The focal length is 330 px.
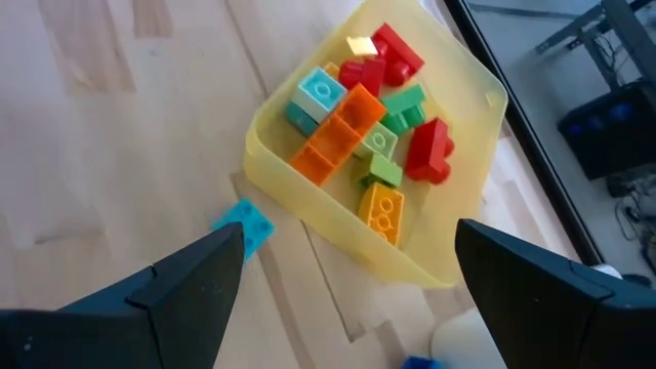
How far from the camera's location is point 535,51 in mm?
2606

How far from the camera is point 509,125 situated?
0.474m

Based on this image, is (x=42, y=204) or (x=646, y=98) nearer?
(x=42, y=204)

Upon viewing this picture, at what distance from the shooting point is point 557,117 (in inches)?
94.23

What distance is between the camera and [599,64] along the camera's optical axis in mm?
2505

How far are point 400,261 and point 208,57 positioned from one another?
0.758ft

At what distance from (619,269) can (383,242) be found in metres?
2.699

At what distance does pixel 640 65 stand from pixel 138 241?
3.169 metres

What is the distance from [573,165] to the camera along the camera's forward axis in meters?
2.274

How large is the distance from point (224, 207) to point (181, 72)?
11.9 cm

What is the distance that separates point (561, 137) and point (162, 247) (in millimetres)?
2763

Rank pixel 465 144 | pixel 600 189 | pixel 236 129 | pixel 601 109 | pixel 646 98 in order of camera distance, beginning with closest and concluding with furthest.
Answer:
pixel 236 129
pixel 465 144
pixel 646 98
pixel 601 109
pixel 600 189

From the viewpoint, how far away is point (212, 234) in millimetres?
94

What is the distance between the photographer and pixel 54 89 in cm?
22.5

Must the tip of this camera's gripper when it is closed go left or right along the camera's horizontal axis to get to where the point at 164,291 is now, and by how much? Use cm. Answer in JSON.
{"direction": "left", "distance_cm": 4.1}

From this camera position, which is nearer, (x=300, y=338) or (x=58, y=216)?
(x=58, y=216)

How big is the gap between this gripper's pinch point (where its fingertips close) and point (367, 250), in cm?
14.7

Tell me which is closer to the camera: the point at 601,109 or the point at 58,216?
the point at 58,216

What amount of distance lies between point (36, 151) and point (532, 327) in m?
0.271

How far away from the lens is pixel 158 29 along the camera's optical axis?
275 millimetres

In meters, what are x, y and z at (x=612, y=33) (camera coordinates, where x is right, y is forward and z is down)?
(2.134, 2.464, -1.117)

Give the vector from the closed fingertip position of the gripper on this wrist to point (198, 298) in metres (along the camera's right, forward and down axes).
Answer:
(-0.039, -0.035, 0.007)

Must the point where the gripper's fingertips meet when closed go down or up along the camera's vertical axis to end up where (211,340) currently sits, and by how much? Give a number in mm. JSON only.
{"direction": "down", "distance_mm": 20}

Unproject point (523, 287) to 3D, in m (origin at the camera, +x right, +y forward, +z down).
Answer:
(0.045, 0.076, 0.024)

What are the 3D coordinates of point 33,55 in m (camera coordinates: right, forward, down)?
(-0.200, 0.226, -0.087)

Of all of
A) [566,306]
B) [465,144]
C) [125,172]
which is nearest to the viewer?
[566,306]

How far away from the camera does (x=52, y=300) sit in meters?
0.188
